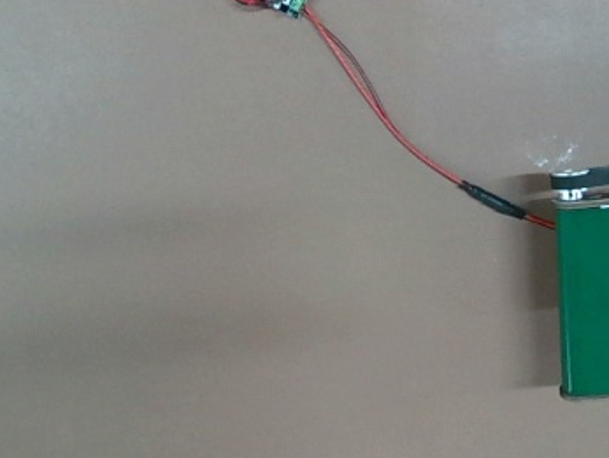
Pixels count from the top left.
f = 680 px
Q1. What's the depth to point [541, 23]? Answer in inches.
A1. About 20.6 in

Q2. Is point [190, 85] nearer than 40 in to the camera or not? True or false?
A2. True

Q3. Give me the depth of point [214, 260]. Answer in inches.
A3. About 23.2 in

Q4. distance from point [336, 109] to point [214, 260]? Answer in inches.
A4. About 6.5 in

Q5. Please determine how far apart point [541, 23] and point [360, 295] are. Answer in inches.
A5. About 10.6 in

